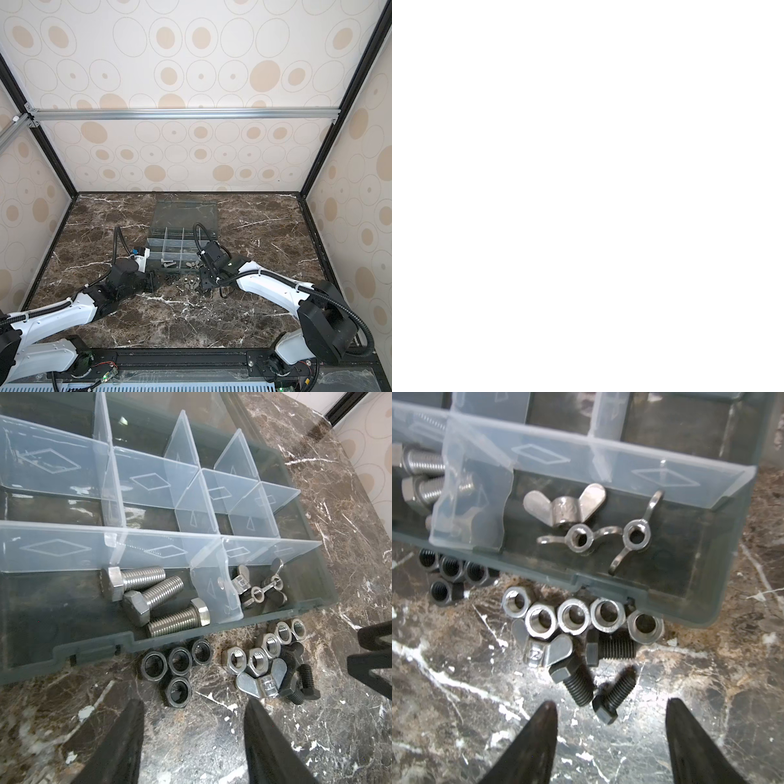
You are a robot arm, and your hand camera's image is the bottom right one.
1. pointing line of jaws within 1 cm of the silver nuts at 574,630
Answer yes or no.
no
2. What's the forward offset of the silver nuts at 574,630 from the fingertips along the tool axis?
6.3 cm
